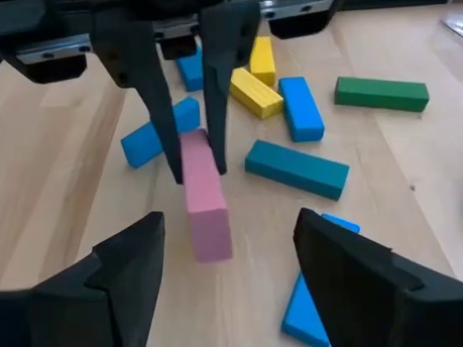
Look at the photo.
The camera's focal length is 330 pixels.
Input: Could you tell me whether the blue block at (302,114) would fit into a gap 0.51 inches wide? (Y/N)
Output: N
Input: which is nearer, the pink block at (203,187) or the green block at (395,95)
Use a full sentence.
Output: The pink block at (203,187) and the green block at (395,95) differ in depth, and the closer of them is the pink block.
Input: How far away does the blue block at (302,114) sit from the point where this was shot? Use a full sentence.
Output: Seen from the camera, the blue block at (302,114) lies at a depth of 10.9 inches.
